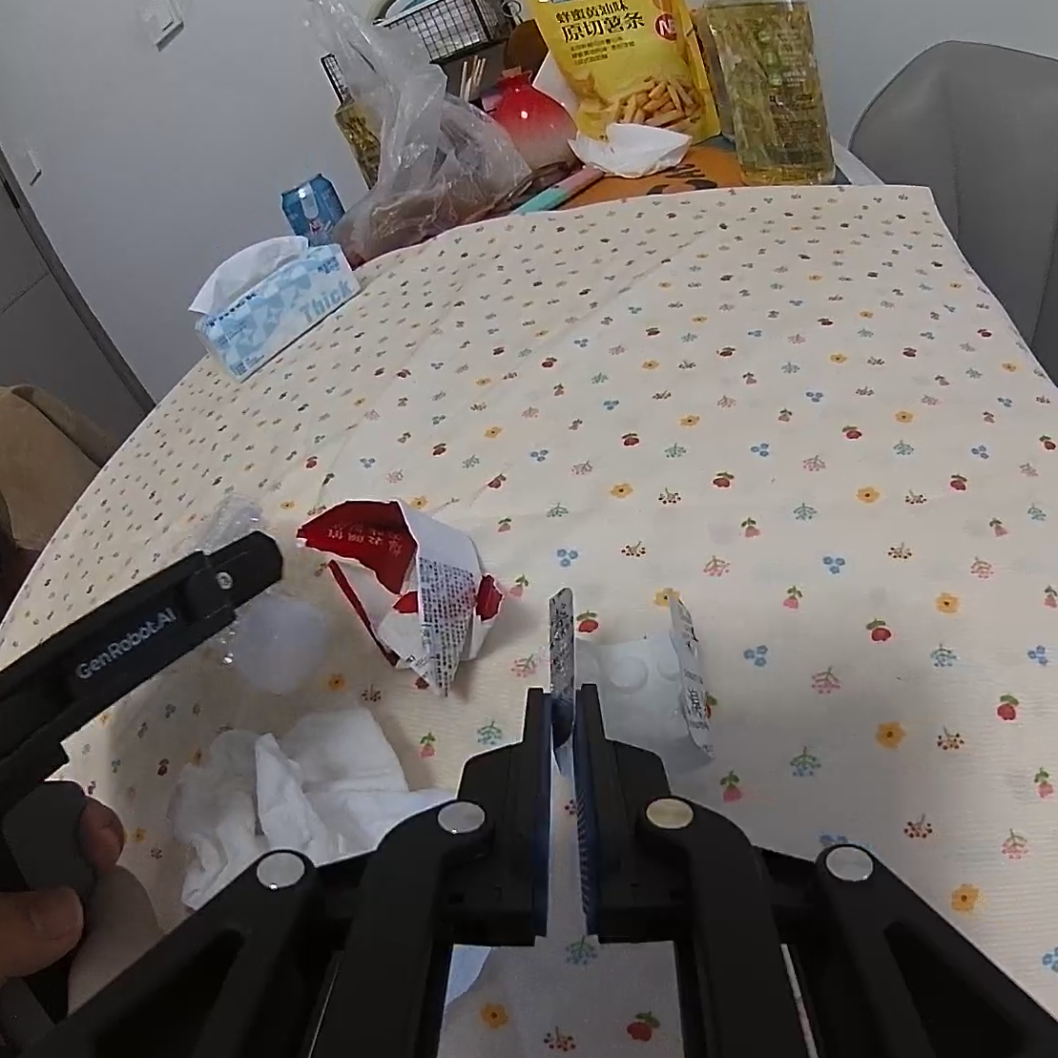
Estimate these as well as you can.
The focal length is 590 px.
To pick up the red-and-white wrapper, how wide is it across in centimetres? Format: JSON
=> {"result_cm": 4.3}
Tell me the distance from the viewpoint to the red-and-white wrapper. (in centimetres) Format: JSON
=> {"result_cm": 16.6}
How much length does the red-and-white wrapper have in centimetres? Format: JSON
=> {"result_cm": 6.2}
